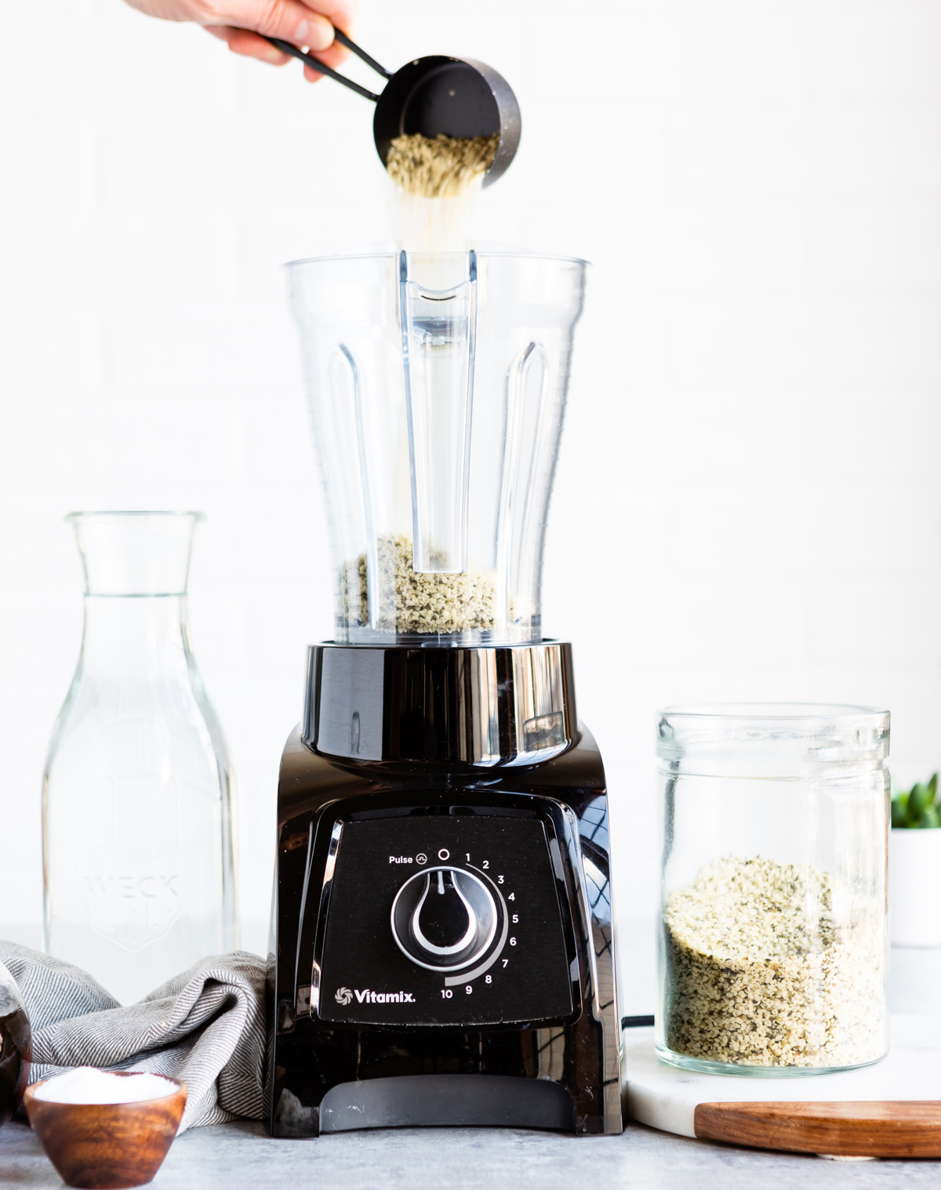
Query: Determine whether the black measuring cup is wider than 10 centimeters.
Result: no
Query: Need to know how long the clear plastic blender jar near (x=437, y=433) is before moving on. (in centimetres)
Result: 18.3 centimeters
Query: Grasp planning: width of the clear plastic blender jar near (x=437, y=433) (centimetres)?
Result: 11.4 centimeters
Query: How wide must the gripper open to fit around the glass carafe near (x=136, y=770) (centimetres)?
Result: 8.9 centimeters
